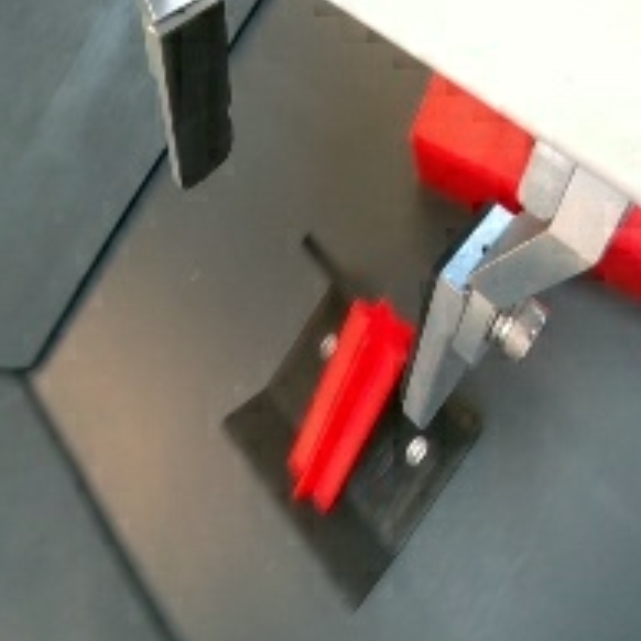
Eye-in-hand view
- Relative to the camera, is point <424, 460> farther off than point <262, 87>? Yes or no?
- No.
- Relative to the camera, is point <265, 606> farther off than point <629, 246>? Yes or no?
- Yes.
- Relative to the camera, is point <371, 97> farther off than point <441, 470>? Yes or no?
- Yes.
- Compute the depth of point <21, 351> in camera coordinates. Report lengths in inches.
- 16.4 inches.
